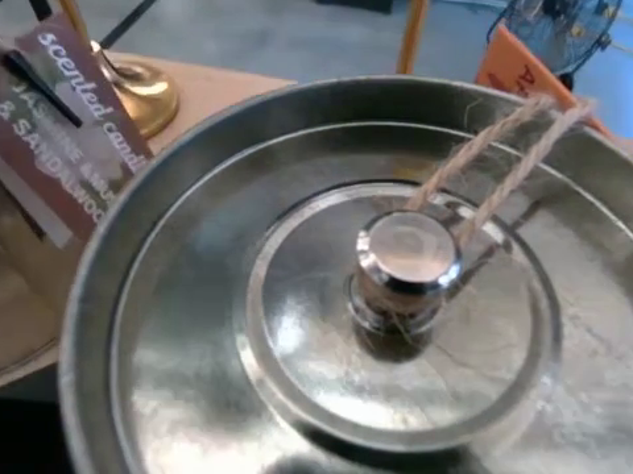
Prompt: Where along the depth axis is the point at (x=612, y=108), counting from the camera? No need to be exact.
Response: 2.0 m

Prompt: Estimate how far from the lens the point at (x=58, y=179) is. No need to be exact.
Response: 0.1 m

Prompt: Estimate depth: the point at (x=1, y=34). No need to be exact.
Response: 0.1 m

